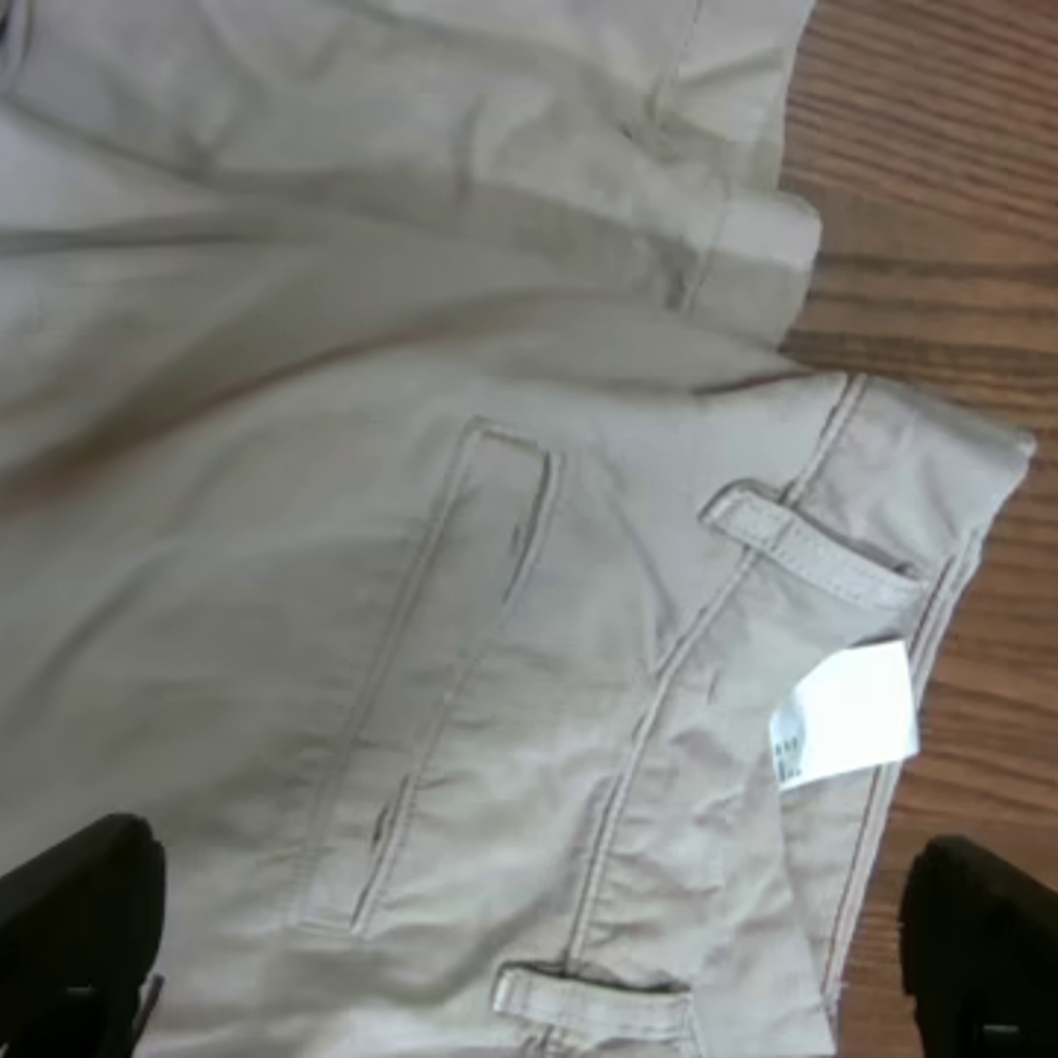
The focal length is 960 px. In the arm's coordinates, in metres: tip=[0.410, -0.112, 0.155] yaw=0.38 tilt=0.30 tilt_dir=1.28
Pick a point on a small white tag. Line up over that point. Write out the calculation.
Small white tag: at (841, 730)
Where the gripper would land: (427, 555)
Error right in the image: about 0.115 m
Error up in the image: about -0.058 m
Image right, in the arm's axes = (cos(yaw), sin(yaw)) = (cos(0.38), sin(0.38)) = (0.929, 0.371)
Image up, in the arm's axes = (-sin(yaw), cos(yaw)) = (-0.371, 0.929)
Move = error right * image right + error up * image up = 0.115 * (0.929, 0.371) + (-0.058) * (-0.371, 0.929) = (0.128, -0.011) m
Goal = tip + move = (0.410, -0.112) + (0.128, -0.011) = (0.538, -0.123) m
Length of the move = sqrt(0.128^2 + (-0.011)^2) = 0.128 m
Lined up before moving (within 0.02 m)? 0.128 >= 0.02, so no
